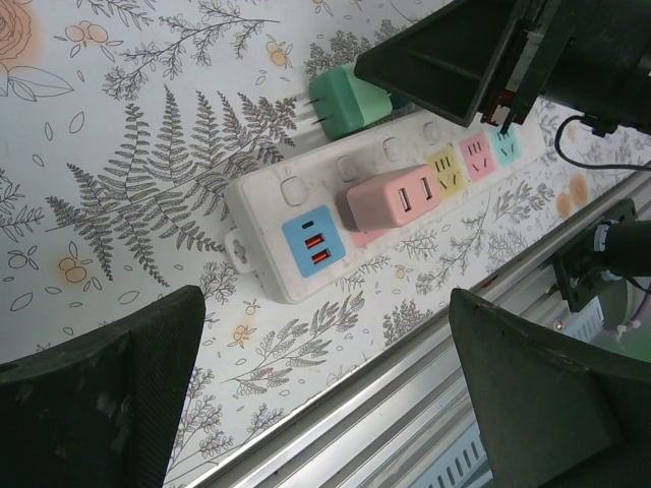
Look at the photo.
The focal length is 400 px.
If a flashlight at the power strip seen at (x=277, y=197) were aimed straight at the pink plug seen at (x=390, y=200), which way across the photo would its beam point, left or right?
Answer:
right
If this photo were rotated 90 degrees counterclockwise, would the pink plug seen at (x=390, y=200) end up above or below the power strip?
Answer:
above
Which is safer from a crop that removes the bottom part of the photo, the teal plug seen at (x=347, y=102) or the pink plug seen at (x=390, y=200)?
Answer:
the teal plug
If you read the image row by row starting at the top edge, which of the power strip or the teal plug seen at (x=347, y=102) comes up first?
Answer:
the teal plug
